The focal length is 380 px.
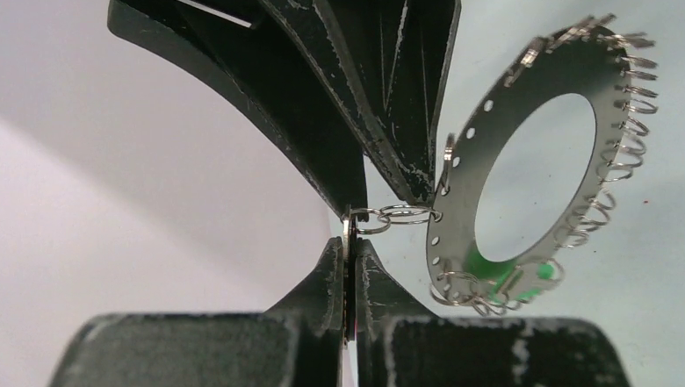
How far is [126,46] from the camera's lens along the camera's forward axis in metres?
0.748

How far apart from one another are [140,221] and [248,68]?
24.56 inches

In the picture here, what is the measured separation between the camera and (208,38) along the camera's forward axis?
0.456 feet

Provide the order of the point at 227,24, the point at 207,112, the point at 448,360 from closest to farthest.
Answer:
the point at 448,360, the point at 227,24, the point at 207,112

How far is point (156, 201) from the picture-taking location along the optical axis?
27.35 inches

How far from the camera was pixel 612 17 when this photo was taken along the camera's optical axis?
317 mm

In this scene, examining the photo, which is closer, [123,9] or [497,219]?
[123,9]

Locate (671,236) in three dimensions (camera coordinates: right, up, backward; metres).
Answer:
(0.258, -0.034, -0.283)

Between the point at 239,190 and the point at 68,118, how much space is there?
1.018 ft

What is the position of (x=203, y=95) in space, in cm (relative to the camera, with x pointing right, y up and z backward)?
(-28.4, 20.1, -78.6)

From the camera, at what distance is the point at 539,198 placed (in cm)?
38.1

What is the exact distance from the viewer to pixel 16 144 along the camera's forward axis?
2.054 ft

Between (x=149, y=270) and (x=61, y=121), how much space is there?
298mm

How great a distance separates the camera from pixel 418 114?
13.5 cm

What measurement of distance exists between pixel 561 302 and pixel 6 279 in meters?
0.747

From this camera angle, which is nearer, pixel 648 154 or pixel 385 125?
pixel 385 125

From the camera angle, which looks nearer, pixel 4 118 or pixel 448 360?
pixel 448 360

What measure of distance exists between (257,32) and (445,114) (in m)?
0.392

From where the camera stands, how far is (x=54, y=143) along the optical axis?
0.650 m

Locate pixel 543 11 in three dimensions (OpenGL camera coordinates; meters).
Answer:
(0.203, 0.183, -0.373)

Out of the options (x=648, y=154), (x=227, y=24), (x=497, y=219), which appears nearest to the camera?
(x=227, y=24)

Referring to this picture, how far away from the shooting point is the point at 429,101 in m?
0.138

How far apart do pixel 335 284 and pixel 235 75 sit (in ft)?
0.300
